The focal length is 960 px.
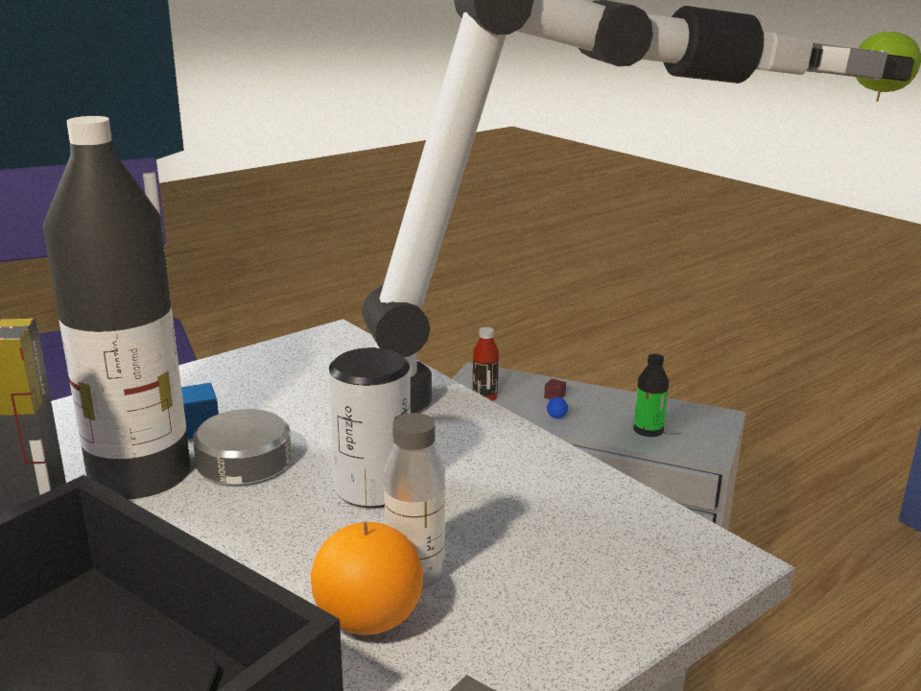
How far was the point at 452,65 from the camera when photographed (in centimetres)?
85.7

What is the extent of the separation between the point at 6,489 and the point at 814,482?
2.258 m

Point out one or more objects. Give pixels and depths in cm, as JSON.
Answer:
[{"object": "can", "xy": [366, 419], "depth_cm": 76.6}]

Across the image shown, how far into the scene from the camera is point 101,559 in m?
0.709

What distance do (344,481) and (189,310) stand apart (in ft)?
9.701

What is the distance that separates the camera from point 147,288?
0.756m

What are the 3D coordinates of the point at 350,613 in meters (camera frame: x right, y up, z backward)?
(-0.072, -0.176, -0.630)

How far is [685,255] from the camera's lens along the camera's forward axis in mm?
4245

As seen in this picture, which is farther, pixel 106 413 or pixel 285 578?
pixel 106 413

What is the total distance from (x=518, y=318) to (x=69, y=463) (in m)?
2.766

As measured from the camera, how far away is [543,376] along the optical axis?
2.108 meters

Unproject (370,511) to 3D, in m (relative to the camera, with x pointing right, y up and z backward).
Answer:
(-0.075, -0.139, -0.801)

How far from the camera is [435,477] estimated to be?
678mm

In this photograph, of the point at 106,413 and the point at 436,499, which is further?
the point at 106,413

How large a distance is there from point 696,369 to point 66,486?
269.9 cm

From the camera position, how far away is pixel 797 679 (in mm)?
1886

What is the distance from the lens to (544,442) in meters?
0.908

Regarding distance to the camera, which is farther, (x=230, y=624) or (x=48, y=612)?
(x=48, y=612)
